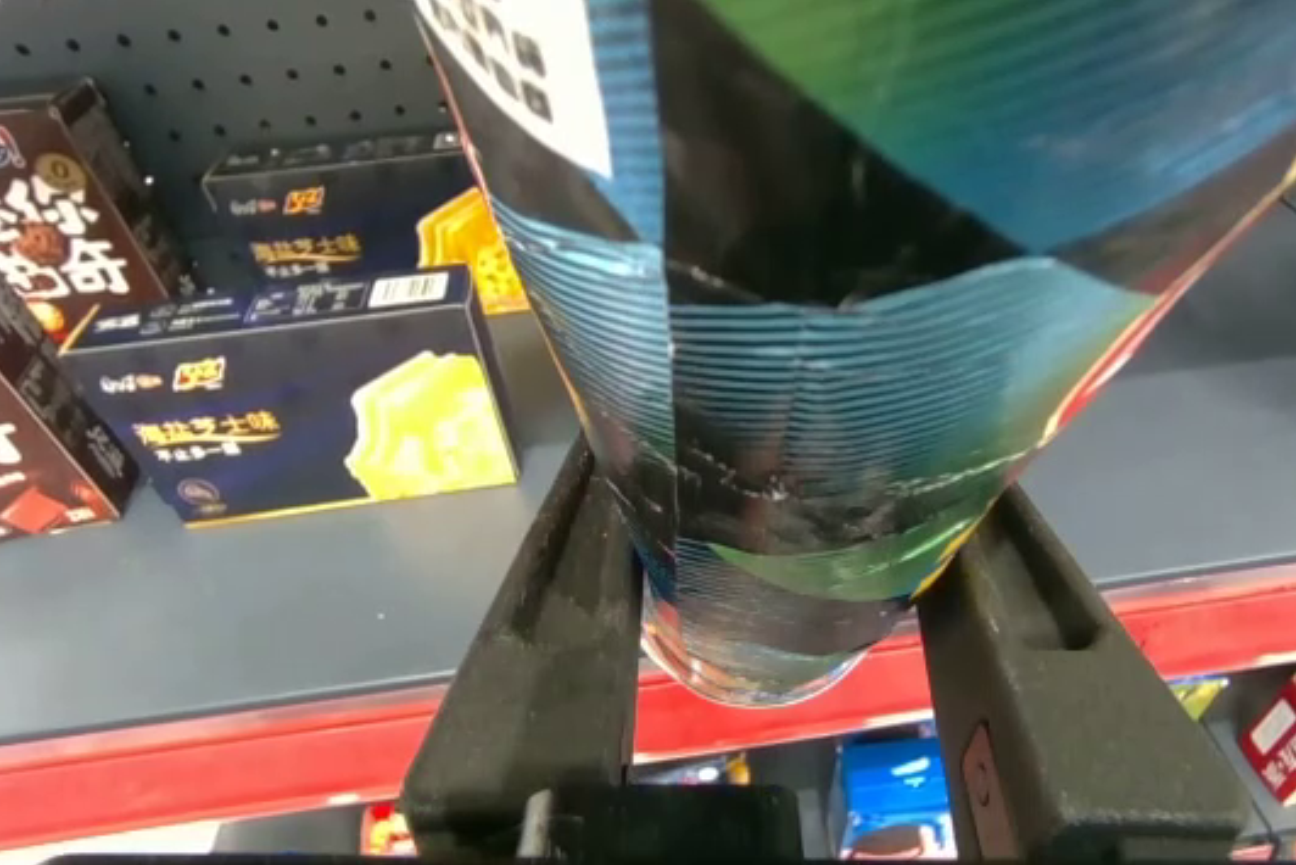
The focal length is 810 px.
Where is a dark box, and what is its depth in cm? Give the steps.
Pixel: (298, 398)
Endpoints: (112, 424), (495, 369)
Size in the image = sqrt((495 - 112)^2 + (424 - 369)^2) = 387 px
Real size ≈ 15.6 cm
Depth = focal length * real size / size in the image = 810 * 15.6 / 387 = 32.7 cm
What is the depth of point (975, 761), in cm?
8.2
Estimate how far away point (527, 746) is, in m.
0.072
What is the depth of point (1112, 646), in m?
0.079
